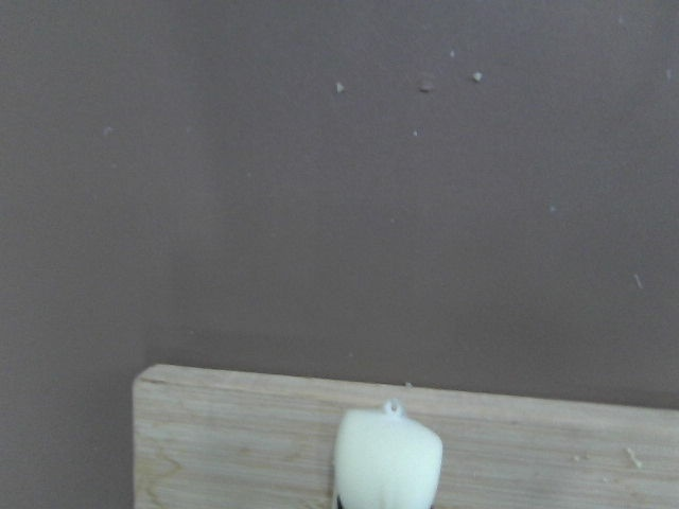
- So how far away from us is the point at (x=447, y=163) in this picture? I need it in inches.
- around 7.3 inches
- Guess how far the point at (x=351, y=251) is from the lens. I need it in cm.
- around 19.4 centimetres
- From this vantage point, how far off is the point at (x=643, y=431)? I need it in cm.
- around 16.9 centimetres
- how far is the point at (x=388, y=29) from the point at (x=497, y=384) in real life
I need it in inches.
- around 5.6 inches
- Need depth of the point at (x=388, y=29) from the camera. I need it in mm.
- around 183 millimetres
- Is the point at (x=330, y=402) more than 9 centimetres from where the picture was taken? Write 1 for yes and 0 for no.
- 1
